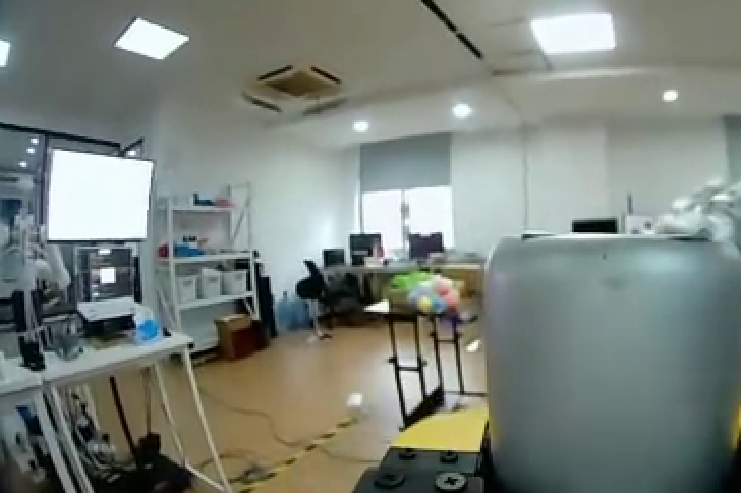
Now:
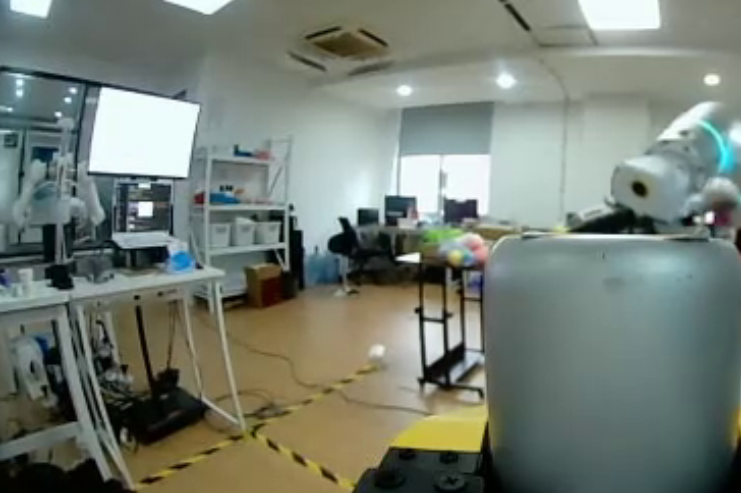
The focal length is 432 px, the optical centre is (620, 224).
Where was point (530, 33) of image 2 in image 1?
[483, 61]
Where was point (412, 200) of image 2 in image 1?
[376, 237]
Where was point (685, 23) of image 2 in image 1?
[640, 41]
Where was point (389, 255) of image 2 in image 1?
[358, 297]
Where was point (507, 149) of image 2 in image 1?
[468, 180]
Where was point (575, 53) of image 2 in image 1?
[530, 79]
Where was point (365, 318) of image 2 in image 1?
[340, 365]
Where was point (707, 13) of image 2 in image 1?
[662, 29]
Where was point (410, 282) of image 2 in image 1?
[381, 321]
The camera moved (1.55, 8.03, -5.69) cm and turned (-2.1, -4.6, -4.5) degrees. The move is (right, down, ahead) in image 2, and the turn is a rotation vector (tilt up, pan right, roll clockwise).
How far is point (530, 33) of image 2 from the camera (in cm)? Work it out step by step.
Match in image 1: (483, 61)
Lens distortion: too large to triangulate
Estimated depth ~ 364.5 cm
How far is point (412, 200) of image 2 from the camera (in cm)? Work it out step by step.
Match in image 1: (376, 237)
Lens distortion: too large to triangulate
Estimated depth ~ 521.3 cm
